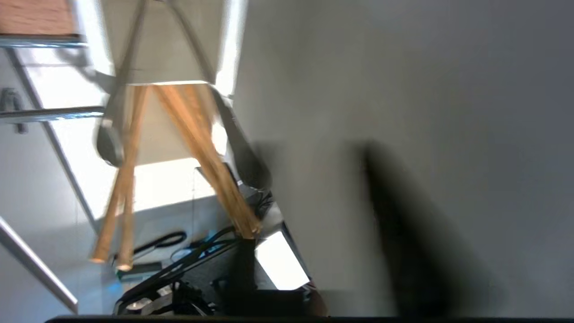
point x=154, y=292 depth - 42.2 centimetres
